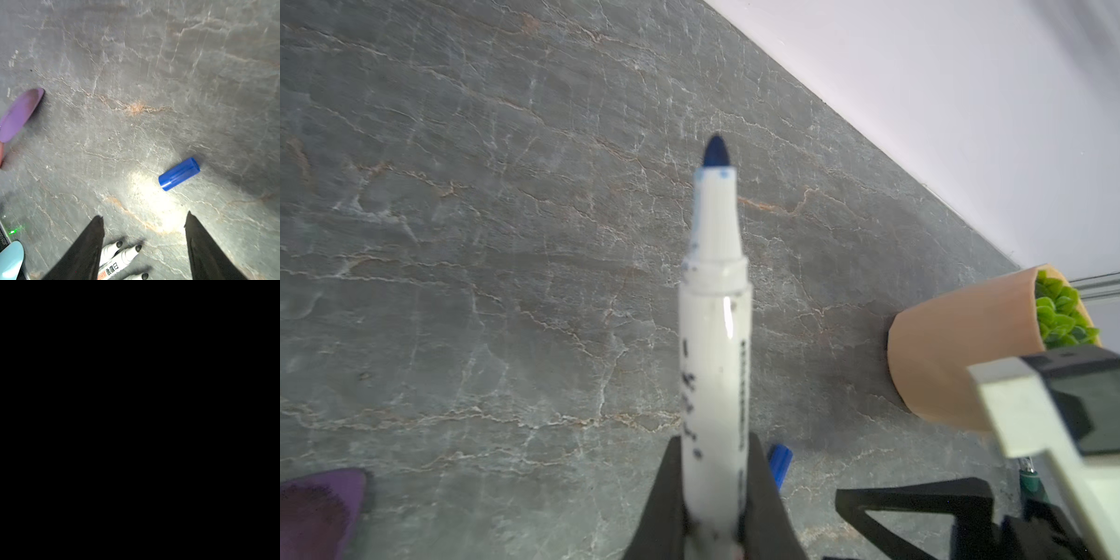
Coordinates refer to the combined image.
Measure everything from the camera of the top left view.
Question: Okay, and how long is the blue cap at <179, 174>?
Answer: Around 3.6 cm long.

